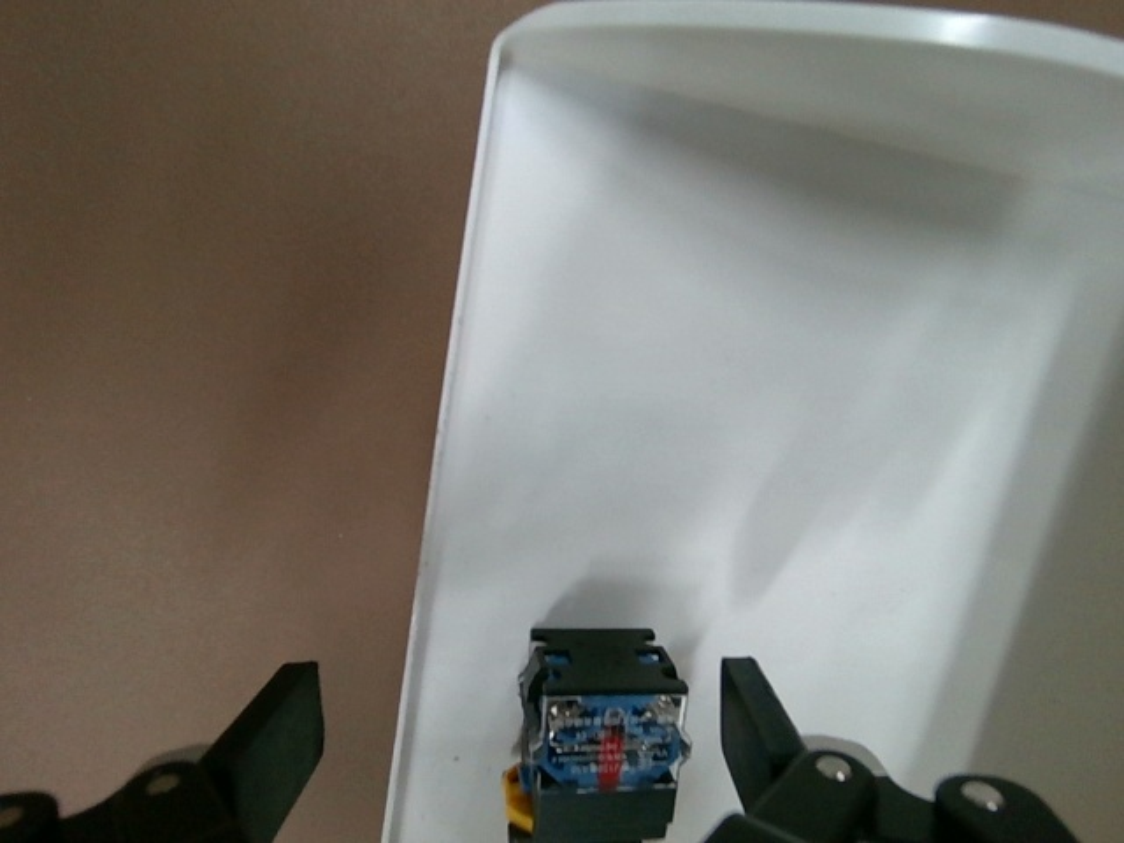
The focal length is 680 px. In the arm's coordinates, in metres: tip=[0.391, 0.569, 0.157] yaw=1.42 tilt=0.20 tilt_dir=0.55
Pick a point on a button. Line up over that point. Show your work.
Button: pixel (603, 740)
Spot straight below the gripper: (521, 671)
Gap right in the picture ≈ 0.017 m
Gap up in the picture ≈ -0.006 m
Picture right, in the arm's axes = (cos(yaw), sin(yaw)) = (cos(1.42), sin(1.42)) = (0.150, 0.989)
Picture up, in the arm's axes = (-sin(yaw), cos(yaw)) = (-0.989, 0.150)
Move = gap right × picture right + gap up × picture up = 0.017 × (0.150, 0.989) + (-0.006) × (-0.989, 0.150) = (0.008, 0.016) m
New position = tip + move = (0.391, 0.569) + (0.008, 0.016) = (0.399, 0.585) m
Length of the move = √(0.008² + 0.016²) = 0.018 m
Lined up before moving (within 0.02 m)? 0.018 < 0.02, so yes
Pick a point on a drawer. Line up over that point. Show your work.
Drawer: pixel (756, 352)
Spot straight below the gripper: (521, 671)
Gap right in the picture ≈ 0.060 m
Gap up in the picture ≈ 0.073 m
Picture right, in the arm's axes = (cos(yaw), sin(yaw)) = (cos(1.42), sin(1.42)) = (0.150, 0.989)
Picture up, in the arm's axes = (-sin(yaw), cos(yaw)) = (-0.989, 0.150)
Move = gap right × picture right + gap up × picture up = 0.060 × (0.150, 0.989) + 0.073 × (-0.989, 0.150) = (-0.063, 0.070) m
New position = tip + move = (0.391, 0.569) + (-0.063, 0.070) = (0.328, 0.639) m
Length of the move = √((-0.063)² + 0.070²) = 0.094 m
Lined up before moving (within 0.02 m)? 0.094 ≥ 0.02, so no
